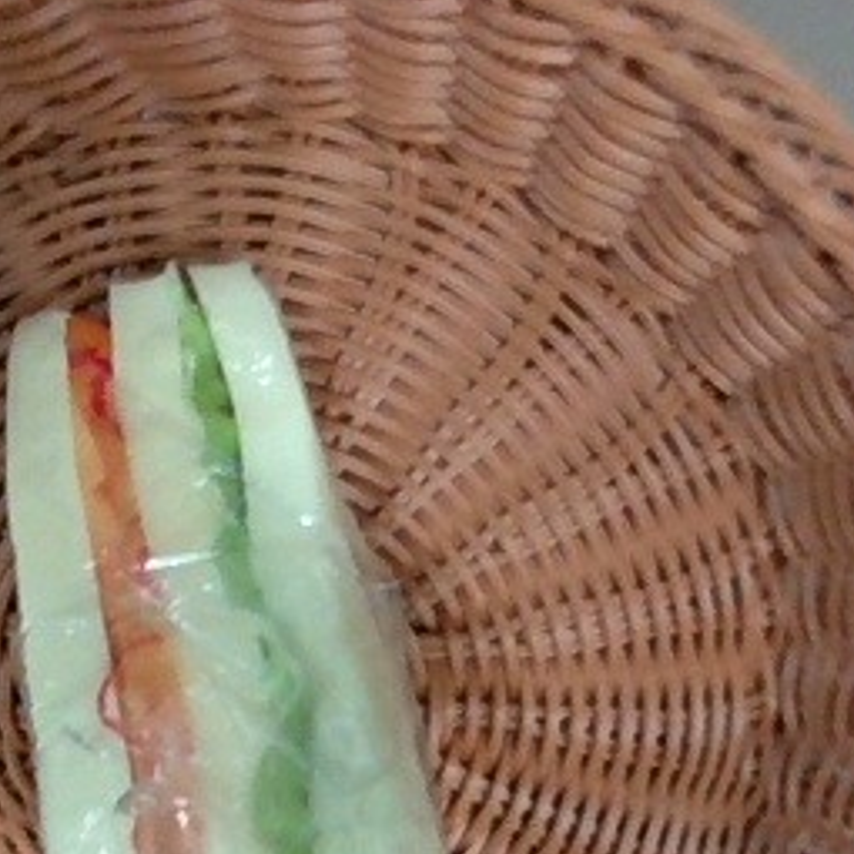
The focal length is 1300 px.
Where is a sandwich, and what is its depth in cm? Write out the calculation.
Pixel: (229, 751)
Opposite edges: (37, 787), (417, 750)
Size in the image = √((417 − 37)² + (787 − 750)²) = 382 px
True size ≈ 5.3 cm
Depth = focal length × true size / size in the image = 1300 × 5.3 / 382 = 18.0 cm
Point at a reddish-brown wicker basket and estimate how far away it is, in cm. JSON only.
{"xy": [755, 453], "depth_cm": 25.3}
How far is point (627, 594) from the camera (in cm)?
25.4
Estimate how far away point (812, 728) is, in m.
0.257
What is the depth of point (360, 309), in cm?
24.7
